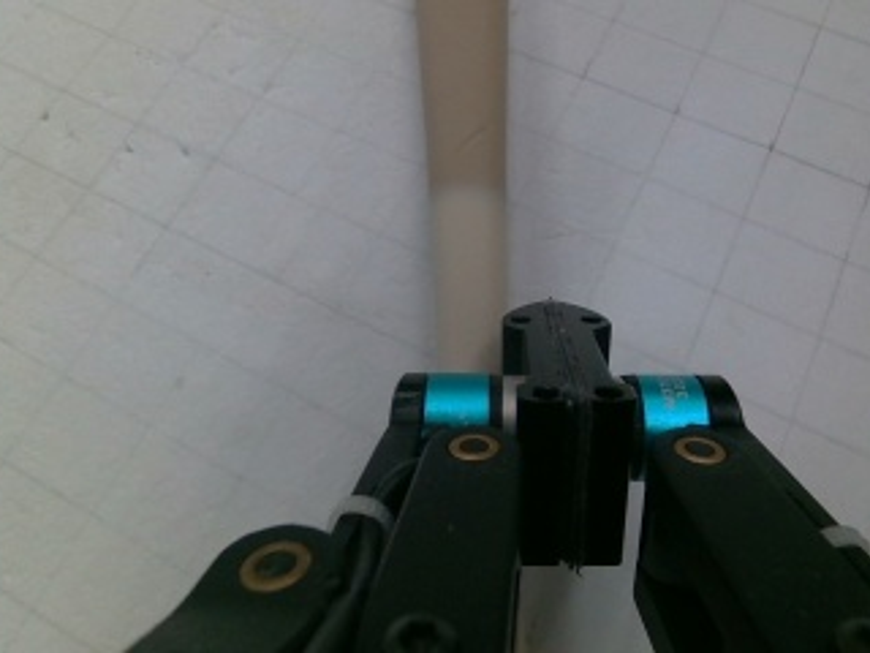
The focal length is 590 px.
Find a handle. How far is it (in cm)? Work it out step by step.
Pixel: (463, 164)
Edge pixels: (428, 186), (504, 186)
Size in pixels = 504 - 428 = 76 px
True size ≈ 1.8 cm
Distance from the camera = focal length * true size / size in pixels = 590 * 1.8 / 76 = 14.0 cm
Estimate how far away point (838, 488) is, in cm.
11.5
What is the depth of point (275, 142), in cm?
14.4
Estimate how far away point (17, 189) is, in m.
0.14
